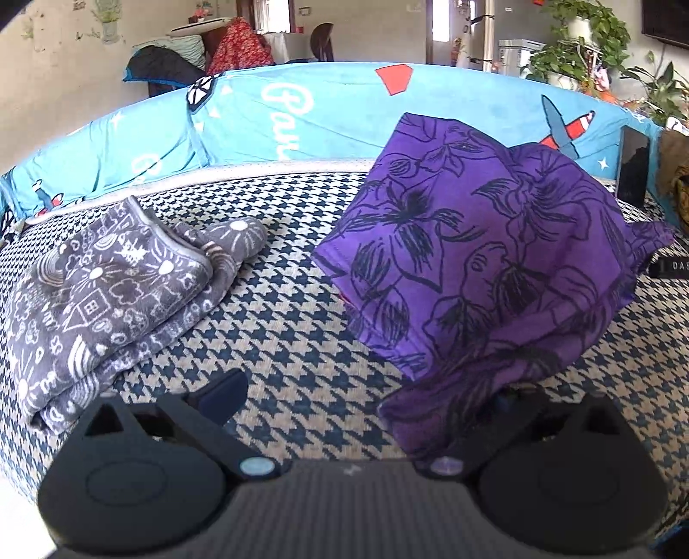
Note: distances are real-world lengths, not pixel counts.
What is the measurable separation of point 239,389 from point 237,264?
188mm

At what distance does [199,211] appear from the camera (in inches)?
16.11

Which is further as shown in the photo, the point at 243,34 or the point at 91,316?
the point at 243,34

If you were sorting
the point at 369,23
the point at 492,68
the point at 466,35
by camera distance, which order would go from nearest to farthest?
the point at 492,68
the point at 466,35
the point at 369,23

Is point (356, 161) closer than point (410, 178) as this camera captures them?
No

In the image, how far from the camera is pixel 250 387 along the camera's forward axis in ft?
0.73

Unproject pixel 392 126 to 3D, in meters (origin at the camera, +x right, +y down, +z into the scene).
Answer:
(0.064, -0.270, 0.456)

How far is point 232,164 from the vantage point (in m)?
0.48

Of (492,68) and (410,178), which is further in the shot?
(492,68)

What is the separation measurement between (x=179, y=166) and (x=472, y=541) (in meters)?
0.62

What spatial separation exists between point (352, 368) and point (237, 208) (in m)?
0.29

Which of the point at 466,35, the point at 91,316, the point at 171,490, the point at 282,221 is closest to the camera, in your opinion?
the point at 171,490

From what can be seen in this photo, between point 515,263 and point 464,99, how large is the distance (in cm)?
38.5

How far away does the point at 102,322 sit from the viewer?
0.637 ft

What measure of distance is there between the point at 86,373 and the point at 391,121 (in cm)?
50.9

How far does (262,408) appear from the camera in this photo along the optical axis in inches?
8.32

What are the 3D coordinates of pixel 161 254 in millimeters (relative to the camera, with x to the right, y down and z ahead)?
(-181, -40, 264)

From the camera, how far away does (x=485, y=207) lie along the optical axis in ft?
0.68

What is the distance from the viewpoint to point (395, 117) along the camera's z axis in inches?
17.63

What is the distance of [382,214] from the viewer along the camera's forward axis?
0.23 meters

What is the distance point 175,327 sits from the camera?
0.25m

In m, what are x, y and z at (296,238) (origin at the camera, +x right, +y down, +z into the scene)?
(-0.062, -0.066, 0.350)

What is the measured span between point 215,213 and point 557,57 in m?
1.66
